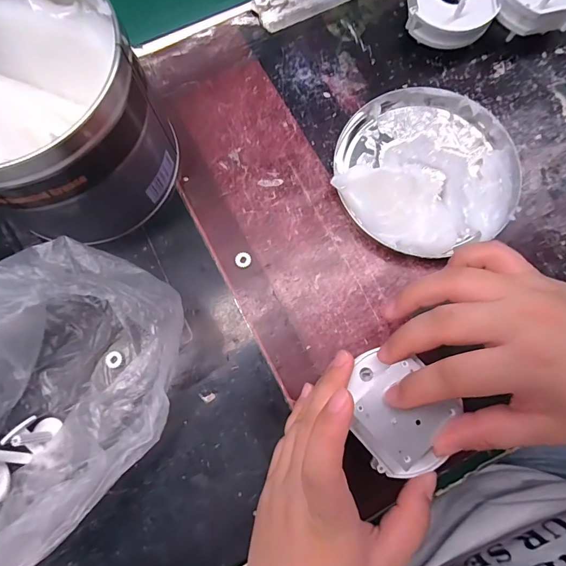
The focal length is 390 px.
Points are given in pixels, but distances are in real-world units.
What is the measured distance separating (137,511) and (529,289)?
25.3cm

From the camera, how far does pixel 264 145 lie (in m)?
0.290

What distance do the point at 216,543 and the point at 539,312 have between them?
0.219 metres

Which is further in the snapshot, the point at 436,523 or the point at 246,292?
the point at 436,523

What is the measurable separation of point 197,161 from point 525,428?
0.856 ft

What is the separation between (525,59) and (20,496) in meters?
0.464

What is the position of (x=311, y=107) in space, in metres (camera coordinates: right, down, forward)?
(0.022, -0.135, 0.298)

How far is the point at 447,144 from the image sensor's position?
288 millimetres

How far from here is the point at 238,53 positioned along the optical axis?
0.310 m

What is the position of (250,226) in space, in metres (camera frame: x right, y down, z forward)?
(-0.023, -0.040, 0.275)

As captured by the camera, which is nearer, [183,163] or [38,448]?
[38,448]

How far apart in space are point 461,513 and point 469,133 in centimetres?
30.6

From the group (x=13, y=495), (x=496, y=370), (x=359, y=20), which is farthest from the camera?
(x=359, y=20)

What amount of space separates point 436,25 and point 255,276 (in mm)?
225

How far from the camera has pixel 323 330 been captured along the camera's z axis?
0.849ft

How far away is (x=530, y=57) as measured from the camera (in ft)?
1.002

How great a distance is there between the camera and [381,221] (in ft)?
0.853

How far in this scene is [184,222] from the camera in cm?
27.7

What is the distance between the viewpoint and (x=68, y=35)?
9.17 inches

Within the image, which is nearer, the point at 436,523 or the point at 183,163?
the point at 183,163

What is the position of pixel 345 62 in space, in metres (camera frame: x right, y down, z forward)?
(0.050, -0.175, 0.307)

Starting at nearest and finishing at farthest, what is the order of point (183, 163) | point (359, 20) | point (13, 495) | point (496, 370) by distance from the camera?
point (496, 370)
point (13, 495)
point (183, 163)
point (359, 20)

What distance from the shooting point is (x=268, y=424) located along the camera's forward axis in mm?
246
